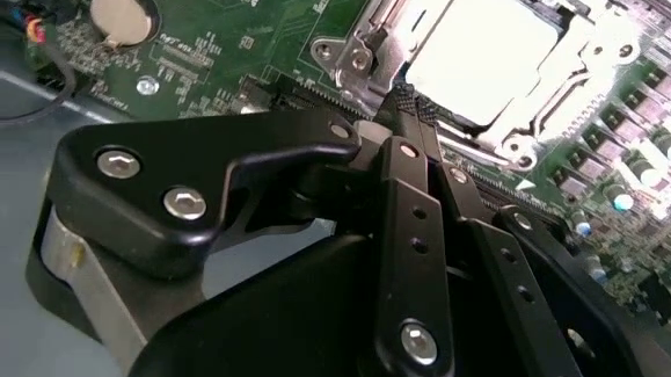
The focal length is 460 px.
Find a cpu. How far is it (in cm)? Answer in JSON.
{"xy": [493, 49], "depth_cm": 15.7}
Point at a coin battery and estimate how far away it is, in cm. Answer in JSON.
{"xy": [122, 14], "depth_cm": 15.5}
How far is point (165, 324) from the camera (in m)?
0.065
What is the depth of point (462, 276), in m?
0.090
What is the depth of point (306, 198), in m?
0.108
